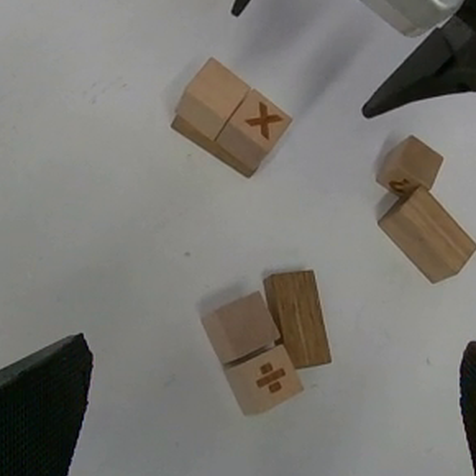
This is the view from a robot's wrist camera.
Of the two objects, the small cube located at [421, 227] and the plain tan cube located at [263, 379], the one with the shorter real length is the plain tan cube.
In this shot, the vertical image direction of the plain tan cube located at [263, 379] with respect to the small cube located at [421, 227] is down.
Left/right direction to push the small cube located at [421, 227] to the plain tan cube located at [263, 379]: left.
